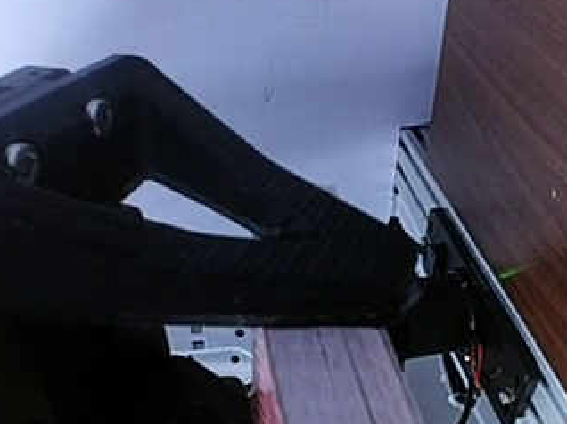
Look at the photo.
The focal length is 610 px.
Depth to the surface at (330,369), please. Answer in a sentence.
The camera is 7.7 cm from the surface at (330,369).

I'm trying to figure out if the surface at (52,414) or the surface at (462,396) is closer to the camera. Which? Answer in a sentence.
The surface at (52,414) is the nearer one.

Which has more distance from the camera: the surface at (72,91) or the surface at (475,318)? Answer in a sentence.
The more distant is the surface at (475,318).

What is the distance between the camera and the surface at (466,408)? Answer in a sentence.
That's 48.0 cm.

